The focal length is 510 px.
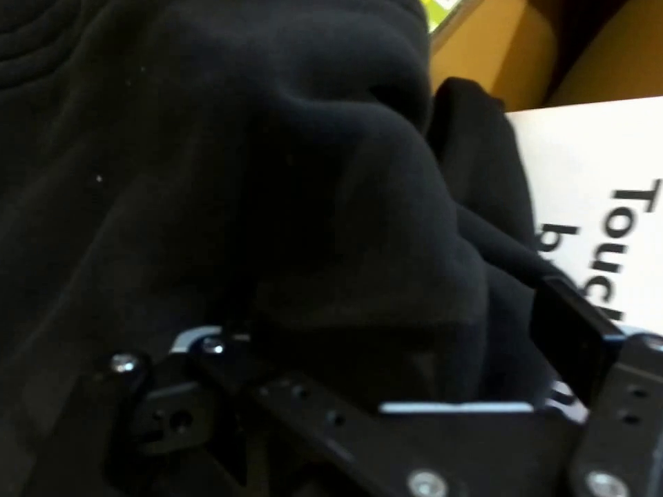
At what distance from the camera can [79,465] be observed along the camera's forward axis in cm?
7.9

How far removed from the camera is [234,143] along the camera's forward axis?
13.3cm

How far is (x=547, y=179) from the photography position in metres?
0.281

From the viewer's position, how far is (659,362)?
11.3 centimetres

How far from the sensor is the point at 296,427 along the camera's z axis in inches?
3.28

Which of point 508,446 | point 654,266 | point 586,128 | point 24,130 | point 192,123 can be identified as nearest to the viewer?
point 508,446

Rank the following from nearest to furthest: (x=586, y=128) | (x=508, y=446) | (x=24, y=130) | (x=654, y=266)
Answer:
(x=508, y=446) → (x=24, y=130) → (x=654, y=266) → (x=586, y=128)

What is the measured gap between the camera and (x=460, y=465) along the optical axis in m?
0.084

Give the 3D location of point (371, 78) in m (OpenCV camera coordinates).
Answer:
(0.011, -0.049, 0.146)

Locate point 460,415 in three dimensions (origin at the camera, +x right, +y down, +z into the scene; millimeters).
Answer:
(24, 32, 97)

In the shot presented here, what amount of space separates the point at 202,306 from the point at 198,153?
1.72 inches

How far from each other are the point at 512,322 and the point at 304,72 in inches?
4.22

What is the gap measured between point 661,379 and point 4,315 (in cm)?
17.5

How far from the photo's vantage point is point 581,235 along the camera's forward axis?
0.831 ft

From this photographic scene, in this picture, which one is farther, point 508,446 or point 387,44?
point 387,44

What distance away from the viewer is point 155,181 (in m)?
0.141

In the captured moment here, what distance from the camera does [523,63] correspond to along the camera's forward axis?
0.445m

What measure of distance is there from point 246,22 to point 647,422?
127 mm

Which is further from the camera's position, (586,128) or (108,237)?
(586,128)

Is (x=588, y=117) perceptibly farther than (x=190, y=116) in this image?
Yes

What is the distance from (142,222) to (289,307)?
48 mm

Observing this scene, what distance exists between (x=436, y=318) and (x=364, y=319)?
1.9 centimetres

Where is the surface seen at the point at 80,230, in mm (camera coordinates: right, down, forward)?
(-78, -6, 154)
